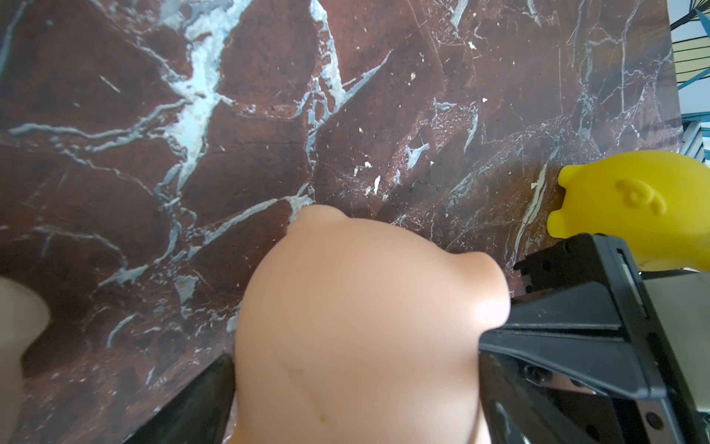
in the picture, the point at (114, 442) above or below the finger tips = below
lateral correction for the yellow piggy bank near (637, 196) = right
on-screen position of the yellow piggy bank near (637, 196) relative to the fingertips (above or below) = above
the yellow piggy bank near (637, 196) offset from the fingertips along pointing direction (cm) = 11.7
